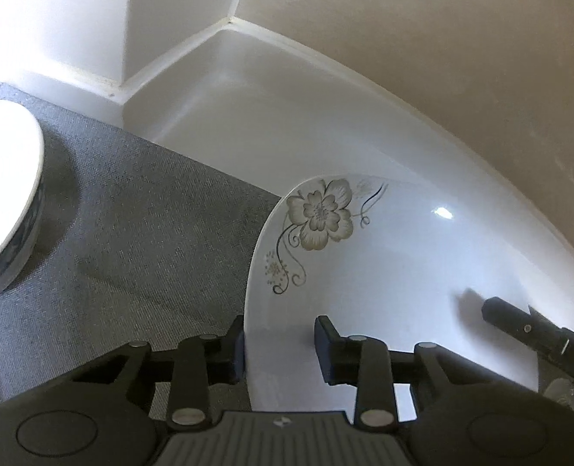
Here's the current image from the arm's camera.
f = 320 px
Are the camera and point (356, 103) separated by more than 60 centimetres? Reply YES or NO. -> NO
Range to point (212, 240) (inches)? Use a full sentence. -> The distance from the camera to point (212, 240) is 8.1 inches.
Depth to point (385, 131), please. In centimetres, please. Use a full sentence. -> Measured from the camera, point (385, 131) is 30.5 centimetres away.
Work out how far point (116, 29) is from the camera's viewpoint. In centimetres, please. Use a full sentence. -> In this image, the depth of point (116, 29) is roughly 15.0 centimetres.
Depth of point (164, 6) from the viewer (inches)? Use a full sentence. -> The camera sees point (164, 6) at a depth of 6.2 inches.
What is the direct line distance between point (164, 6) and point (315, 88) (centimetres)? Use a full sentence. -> The real-world distance between point (164, 6) and point (315, 88) is approximately 17.2 centimetres.
